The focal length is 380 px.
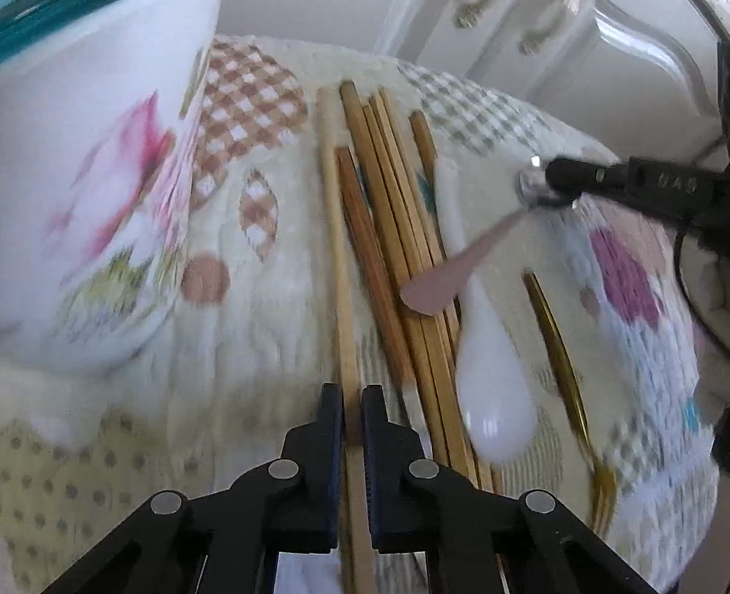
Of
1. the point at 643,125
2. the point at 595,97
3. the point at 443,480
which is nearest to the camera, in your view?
the point at 443,480

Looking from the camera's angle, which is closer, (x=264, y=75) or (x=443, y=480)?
(x=443, y=480)

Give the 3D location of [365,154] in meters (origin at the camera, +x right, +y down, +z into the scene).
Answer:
(0.001, -0.070, 0.176)

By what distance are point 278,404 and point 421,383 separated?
5.3 cm

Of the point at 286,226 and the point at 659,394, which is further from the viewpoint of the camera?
the point at 659,394

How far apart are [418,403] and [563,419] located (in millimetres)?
82

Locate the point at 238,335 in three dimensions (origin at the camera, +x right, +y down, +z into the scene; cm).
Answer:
(-4.4, 1.3, 12.7)

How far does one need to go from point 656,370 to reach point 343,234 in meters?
0.226

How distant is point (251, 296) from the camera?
134mm

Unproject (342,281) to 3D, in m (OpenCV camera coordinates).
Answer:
(-0.009, -0.006, 0.148)

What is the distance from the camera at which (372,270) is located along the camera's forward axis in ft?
0.493

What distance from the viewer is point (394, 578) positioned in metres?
0.107

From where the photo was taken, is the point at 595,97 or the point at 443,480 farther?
the point at 595,97

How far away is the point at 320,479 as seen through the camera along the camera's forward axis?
7.9cm

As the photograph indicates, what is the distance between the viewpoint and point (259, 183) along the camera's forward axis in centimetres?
15.4

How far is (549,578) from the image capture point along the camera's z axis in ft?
0.153

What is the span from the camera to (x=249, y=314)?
0.430 feet

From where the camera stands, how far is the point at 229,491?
0.231 feet

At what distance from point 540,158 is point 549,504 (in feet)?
0.787

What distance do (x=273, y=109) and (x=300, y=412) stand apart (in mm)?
147

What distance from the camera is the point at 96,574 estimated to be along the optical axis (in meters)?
0.040

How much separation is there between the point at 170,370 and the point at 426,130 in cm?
17.8

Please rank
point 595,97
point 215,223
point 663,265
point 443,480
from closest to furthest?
point 443,480
point 215,223
point 663,265
point 595,97
